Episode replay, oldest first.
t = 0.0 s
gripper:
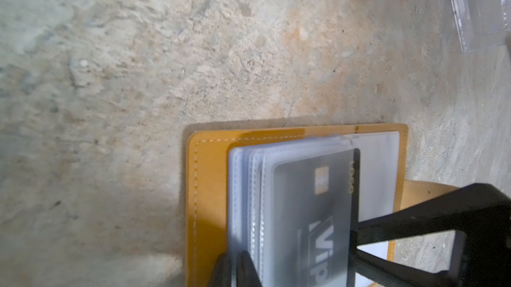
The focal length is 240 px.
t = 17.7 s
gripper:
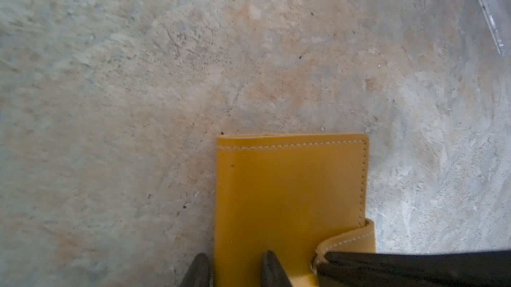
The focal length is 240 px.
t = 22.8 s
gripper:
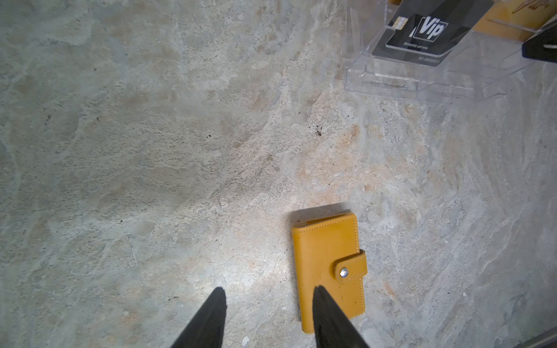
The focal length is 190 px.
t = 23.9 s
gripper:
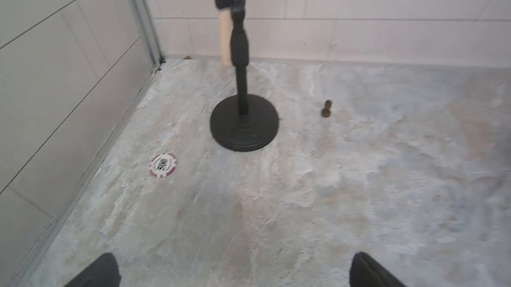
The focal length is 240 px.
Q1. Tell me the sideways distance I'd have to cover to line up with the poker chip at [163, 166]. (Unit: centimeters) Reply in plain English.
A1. It's 10.7cm to the left.

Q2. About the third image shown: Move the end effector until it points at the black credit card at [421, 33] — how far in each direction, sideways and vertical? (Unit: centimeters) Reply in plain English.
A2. Move 14.1cm to the right and 12.3cm up.

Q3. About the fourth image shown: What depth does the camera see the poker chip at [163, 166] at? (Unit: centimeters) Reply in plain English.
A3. Roughly 36.3cm from the viewpoint.

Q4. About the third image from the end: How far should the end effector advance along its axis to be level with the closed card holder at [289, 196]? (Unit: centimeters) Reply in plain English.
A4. Something like 0.9cm.

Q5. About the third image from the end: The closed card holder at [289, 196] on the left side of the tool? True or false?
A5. False

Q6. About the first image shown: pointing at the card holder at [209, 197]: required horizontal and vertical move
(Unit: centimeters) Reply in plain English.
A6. The offset is 0.9cm to the left and 2.6cm up.

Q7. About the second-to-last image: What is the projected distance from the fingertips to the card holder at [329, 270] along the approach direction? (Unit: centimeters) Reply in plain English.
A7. 7.5cm in the pointing direction.

